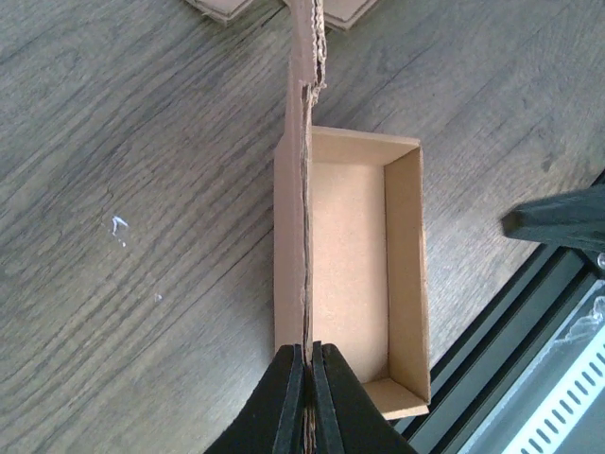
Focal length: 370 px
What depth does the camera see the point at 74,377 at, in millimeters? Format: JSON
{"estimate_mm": 267}
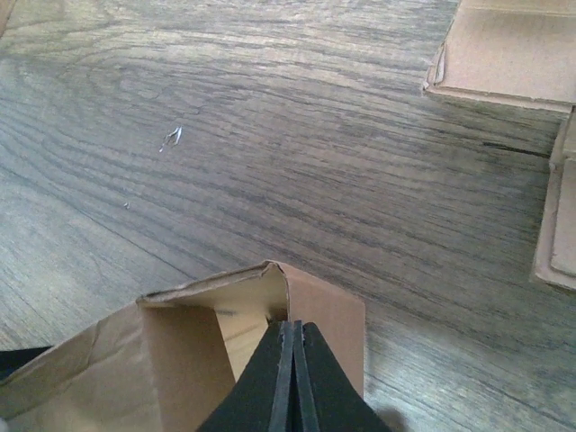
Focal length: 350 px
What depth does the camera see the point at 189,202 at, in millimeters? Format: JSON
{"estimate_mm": 231}
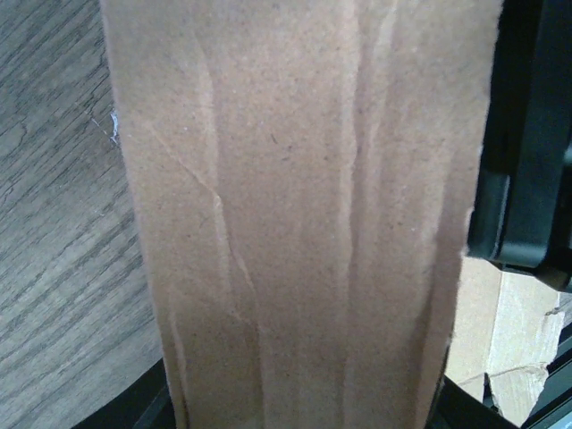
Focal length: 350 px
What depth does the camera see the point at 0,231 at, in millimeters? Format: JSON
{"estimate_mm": 161}
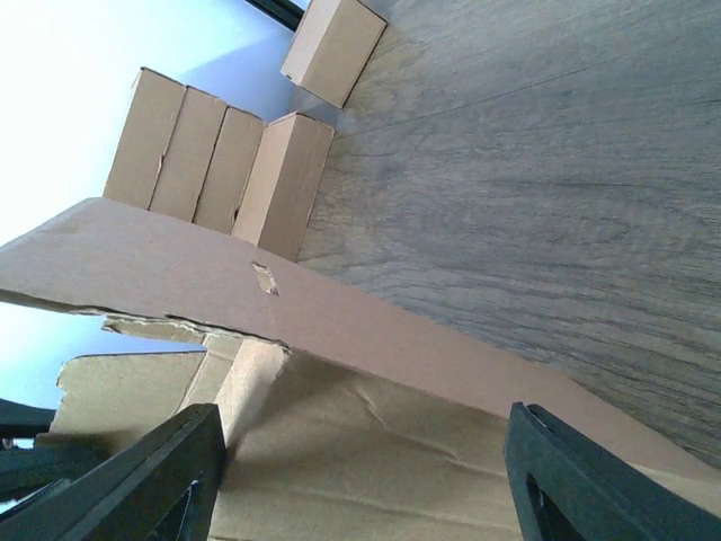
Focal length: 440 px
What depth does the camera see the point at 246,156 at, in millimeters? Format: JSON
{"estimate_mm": 585}
